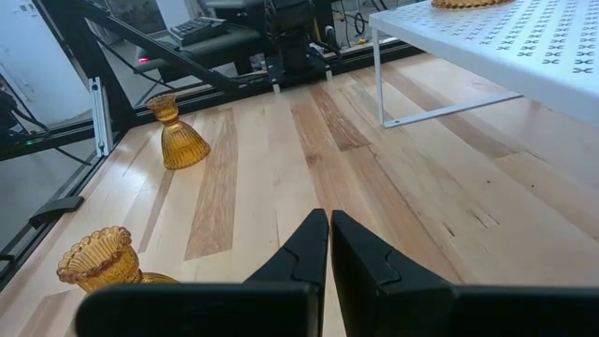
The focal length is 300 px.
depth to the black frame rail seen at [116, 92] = 57.2 cm
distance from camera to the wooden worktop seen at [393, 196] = 28.8 cm
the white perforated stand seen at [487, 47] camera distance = 17.2 cm
